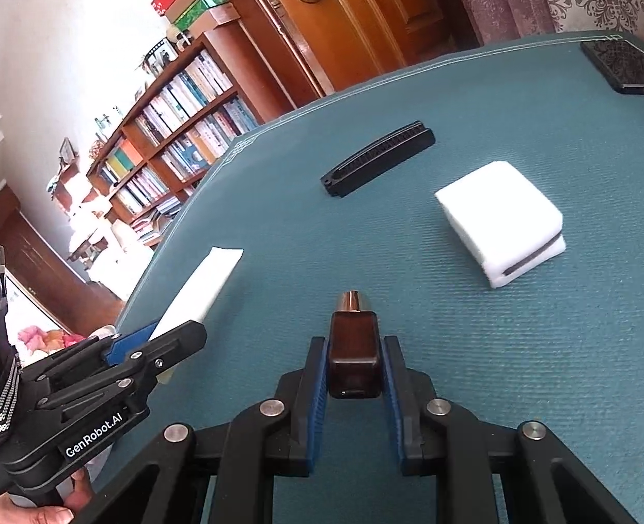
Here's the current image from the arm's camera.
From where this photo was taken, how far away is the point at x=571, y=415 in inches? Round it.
About 3 in

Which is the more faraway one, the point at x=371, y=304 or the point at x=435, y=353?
The point at x=371, y=304

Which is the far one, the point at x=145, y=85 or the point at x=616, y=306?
The point at x=145, y=85

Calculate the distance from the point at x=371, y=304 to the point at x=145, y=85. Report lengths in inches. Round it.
About 71 in

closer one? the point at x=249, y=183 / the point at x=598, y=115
The point at x=598, y=115

